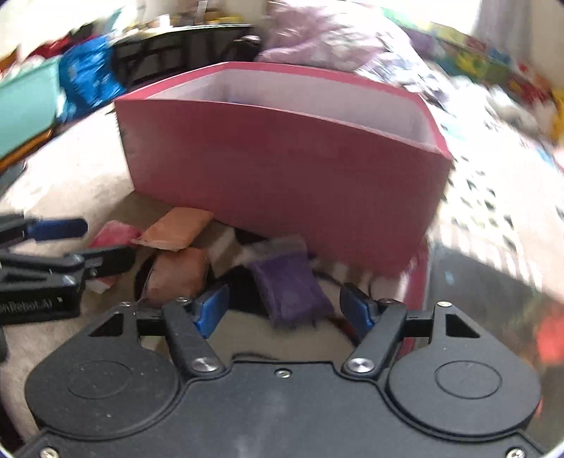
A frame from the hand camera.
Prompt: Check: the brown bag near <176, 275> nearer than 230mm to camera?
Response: yes

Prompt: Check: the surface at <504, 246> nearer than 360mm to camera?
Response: yes

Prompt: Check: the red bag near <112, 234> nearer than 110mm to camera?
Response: no

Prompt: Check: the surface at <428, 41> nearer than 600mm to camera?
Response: no

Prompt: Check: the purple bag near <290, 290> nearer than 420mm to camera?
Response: yes

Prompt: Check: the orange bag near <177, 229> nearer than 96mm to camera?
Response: no

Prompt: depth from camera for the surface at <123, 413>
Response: 35mm

